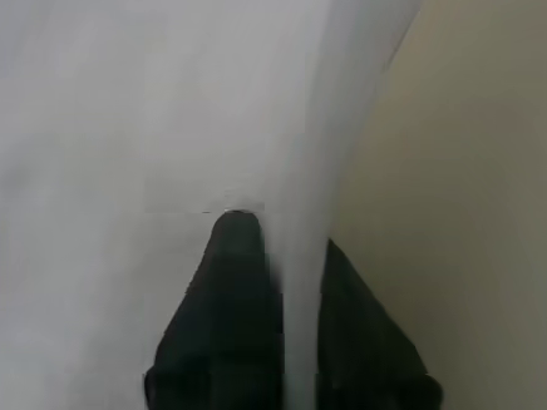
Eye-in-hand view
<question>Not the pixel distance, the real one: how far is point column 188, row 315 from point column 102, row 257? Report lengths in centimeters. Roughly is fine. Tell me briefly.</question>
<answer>5 centimetres</answer>
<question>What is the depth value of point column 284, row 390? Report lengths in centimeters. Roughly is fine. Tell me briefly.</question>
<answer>Around 6 centimetres.</answer>
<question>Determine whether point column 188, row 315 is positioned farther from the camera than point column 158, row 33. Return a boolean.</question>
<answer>false</answer>
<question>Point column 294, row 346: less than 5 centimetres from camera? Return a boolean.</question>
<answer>false</answer>
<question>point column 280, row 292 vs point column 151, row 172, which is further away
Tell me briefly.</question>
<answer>Point column 151, row 172 is farther.</answer>
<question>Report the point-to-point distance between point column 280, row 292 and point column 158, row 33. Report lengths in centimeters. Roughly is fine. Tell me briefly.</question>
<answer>I'd say 7 centimetres.</answer>
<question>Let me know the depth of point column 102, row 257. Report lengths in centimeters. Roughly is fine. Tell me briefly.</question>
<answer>It's roughly 10 centimetres from the lens.</answer>
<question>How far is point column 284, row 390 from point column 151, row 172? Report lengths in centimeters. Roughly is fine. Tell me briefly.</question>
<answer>My estimate is 6 centimetres.</answer>
